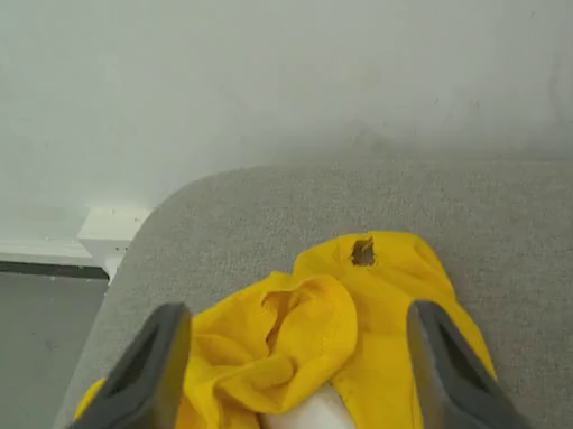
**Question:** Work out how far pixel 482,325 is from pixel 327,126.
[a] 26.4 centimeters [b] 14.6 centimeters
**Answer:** [a] 26.4 centimeters

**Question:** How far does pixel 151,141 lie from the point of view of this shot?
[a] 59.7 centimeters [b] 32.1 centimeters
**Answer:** [a] 59.7 centimeters

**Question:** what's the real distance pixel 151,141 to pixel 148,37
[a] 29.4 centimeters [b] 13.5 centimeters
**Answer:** [b] 13.5 centimeters

